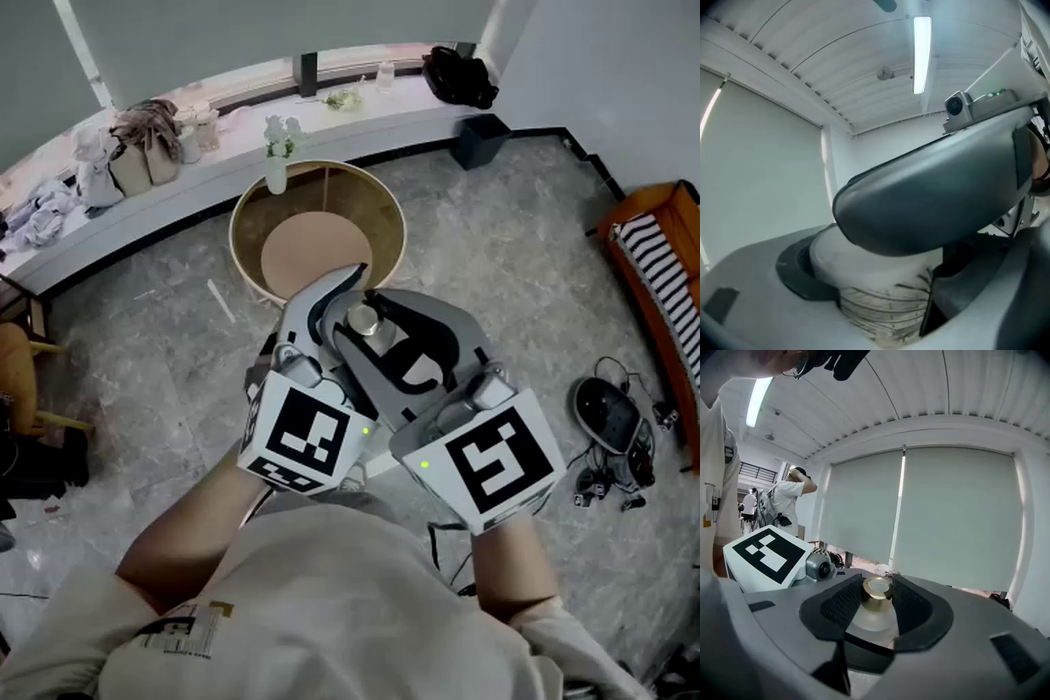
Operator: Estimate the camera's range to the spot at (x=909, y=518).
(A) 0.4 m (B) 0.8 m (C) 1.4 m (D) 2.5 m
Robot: C
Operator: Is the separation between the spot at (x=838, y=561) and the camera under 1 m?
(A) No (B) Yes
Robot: A
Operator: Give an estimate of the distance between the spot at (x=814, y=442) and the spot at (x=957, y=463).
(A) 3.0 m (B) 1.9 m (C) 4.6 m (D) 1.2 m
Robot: A
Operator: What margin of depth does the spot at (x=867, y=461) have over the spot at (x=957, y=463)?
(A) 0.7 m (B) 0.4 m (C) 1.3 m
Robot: A
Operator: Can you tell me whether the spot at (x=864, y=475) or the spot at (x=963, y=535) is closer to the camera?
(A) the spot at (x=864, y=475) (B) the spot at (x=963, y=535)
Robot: B
